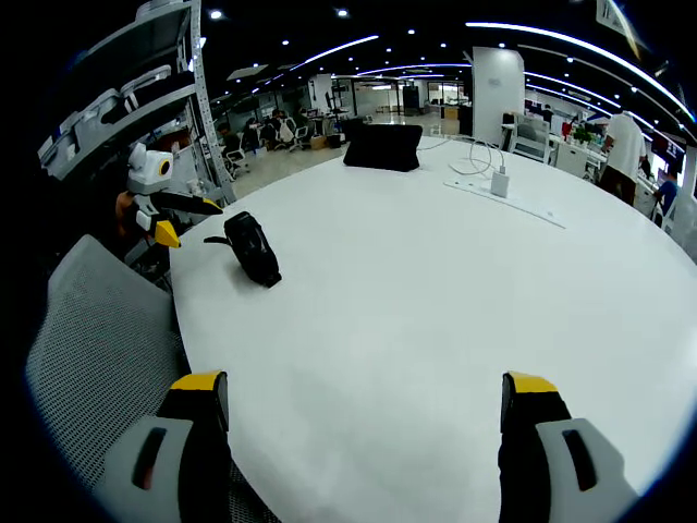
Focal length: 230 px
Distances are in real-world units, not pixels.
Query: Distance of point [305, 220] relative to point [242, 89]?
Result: 675.4 centimeters
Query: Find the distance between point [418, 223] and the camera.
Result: 36.7 centimeters
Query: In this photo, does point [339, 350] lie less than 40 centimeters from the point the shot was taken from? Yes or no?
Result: yes
